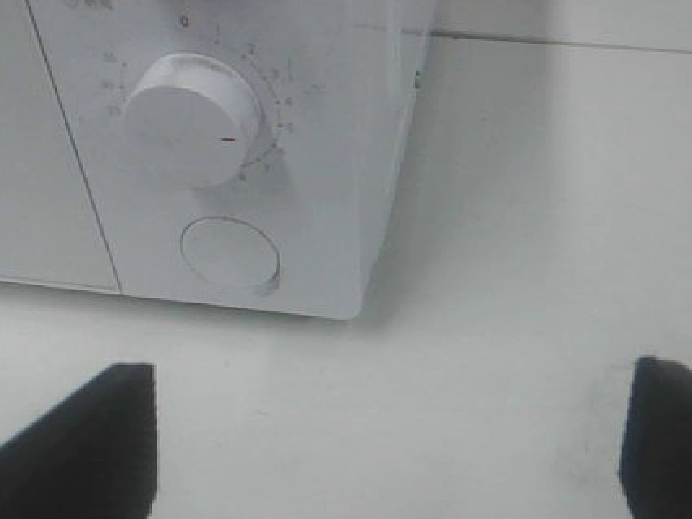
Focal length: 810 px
Input: Project the fingertip-to-round door button @ (230, 255) vector onto the approach axis: how long is it, in m? Just the number.
Output: 0.162
Input: Project the fingertip-to-microwave @ (148, 57) vector onto the approach axis: how long is it, in m? Just the number.
Output: 0.136
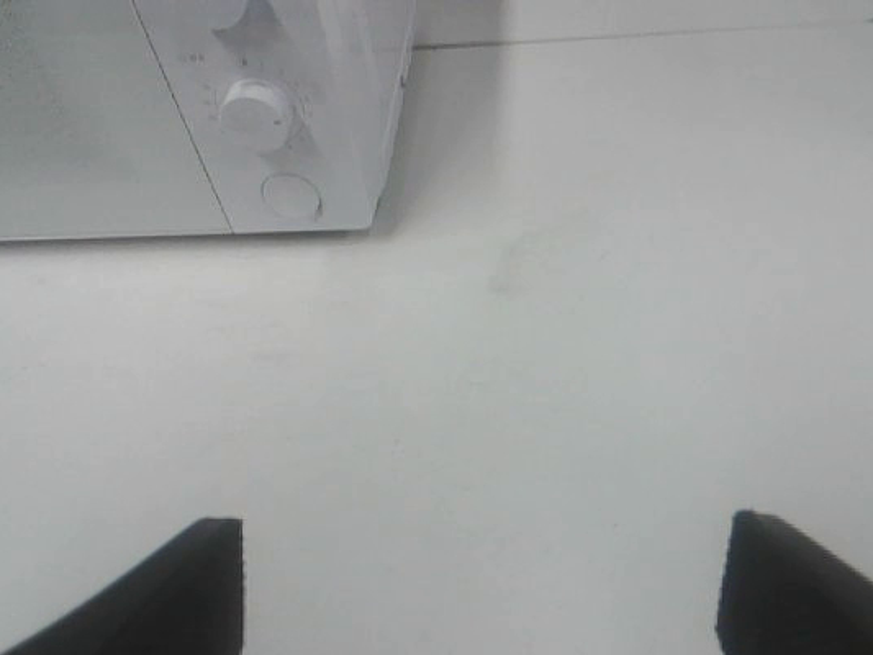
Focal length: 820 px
Input: Project the fingertip-to-round door button @ (292, 197) vector onto the approach axis: how long is it, in m? Just the number.
Output: 0.409
Input: Project the fingertip-to-microwave @ (120, 118) vector onto the approach axis: how long is it, in m? Just the number.
Output: 0.388
